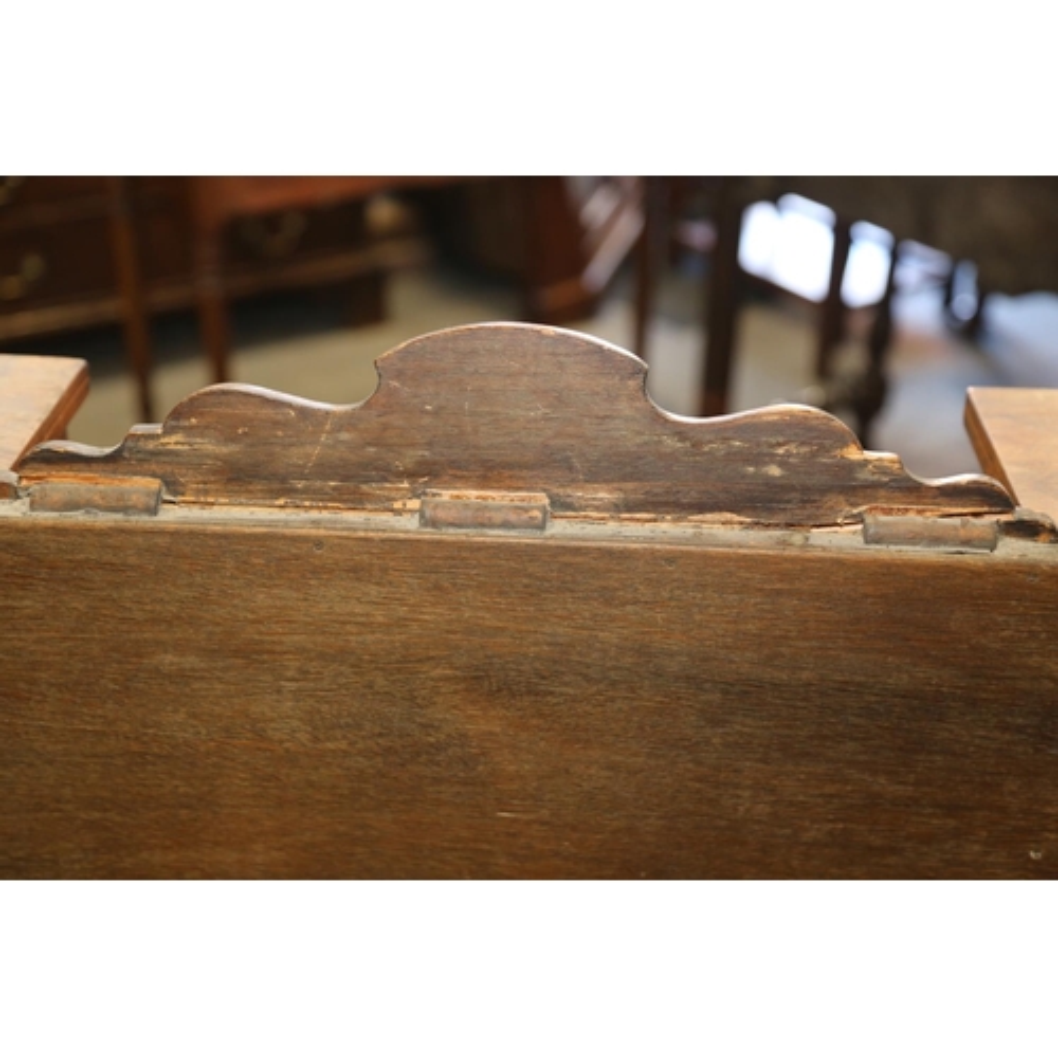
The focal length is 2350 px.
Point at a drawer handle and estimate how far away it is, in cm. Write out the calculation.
Position in the image: (276, 235)
Edge pixels: (244, 238), (303, 231)
Apparent size = sqrt((303 - 244)**2 + (238 - 231)**2) = 59 px
Actual size ~ 10.2 cm
Depth = focal length * actual size / apparent size = 2350 * 10.2 / 59 = 406.3 cm
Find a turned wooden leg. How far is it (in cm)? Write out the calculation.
Position in the image: (132, 293)
Edge pixels: (117, 176), (149, 422)
Apparent size = sqrt((149 - 117)**2 + (422 - 176)**2) = 248 px
Actual size ~ 36.4 cm
Depth = focal length * actual size / apparent size = 2350 * 36.4 / 248 = 344.9 cm
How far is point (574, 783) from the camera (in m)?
2.20
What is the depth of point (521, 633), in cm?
214.1
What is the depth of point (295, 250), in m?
4.07
